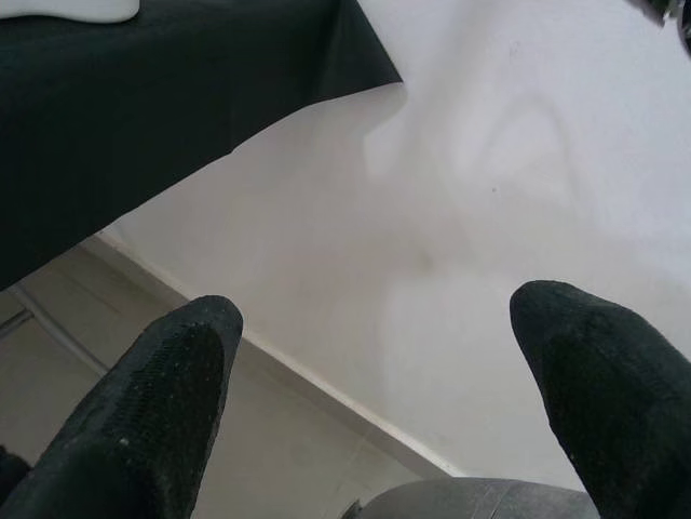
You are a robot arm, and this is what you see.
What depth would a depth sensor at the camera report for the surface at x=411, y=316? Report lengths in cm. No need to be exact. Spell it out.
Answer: Sixty-three centimetres
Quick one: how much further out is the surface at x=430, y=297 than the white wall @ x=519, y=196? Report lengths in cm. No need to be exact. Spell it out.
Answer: Thirteen centimetres
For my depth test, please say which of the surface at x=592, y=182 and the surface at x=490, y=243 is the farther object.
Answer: The surface at x=490, y=243
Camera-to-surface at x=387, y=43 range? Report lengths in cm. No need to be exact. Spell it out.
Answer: Forty-four centimetres
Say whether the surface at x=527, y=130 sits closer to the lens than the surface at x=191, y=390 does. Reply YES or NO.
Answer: NO
